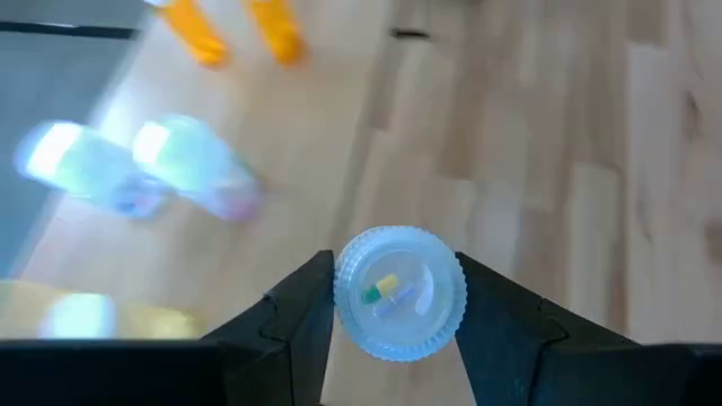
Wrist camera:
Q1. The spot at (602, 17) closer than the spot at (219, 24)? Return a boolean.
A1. false

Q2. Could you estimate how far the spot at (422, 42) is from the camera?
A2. 41.8 centimetres

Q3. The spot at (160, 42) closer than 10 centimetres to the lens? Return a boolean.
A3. false

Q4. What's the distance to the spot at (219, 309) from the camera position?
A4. 19.4 centimetres

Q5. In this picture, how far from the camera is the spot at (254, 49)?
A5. 25.8 centimetres

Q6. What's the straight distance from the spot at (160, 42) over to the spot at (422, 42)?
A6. 27.1 centimetres

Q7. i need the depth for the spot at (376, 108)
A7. 39.8 centimetres

